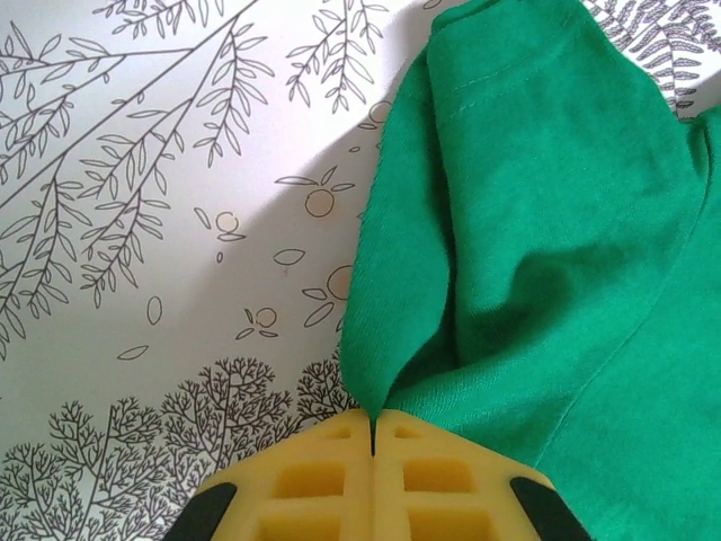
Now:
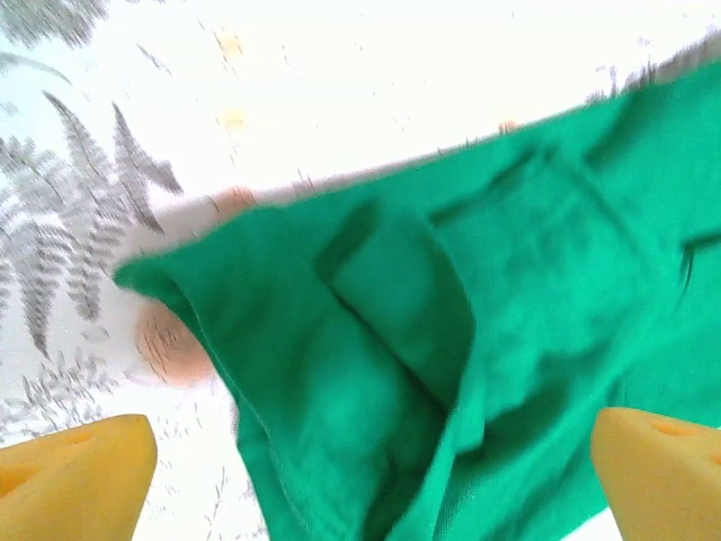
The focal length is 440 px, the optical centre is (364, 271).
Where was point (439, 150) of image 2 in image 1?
out of view
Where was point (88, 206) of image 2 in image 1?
out of view
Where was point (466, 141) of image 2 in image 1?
out of view
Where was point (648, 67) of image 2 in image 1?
out of view
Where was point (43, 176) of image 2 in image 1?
out of view
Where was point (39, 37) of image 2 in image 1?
out of view
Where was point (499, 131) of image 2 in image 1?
out of view
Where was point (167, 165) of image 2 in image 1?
out of view
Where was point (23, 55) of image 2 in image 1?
out of view
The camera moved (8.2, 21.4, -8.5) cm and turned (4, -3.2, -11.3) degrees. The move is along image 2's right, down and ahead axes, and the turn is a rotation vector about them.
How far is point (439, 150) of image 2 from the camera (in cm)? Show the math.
Match in image 1: out of view, so can't triangulate
Depth ≈ 21.0 cm
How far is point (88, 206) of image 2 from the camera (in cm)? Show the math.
Match in image 1: out of view, so can't triangulate
Depth ≈ 18.6 cm
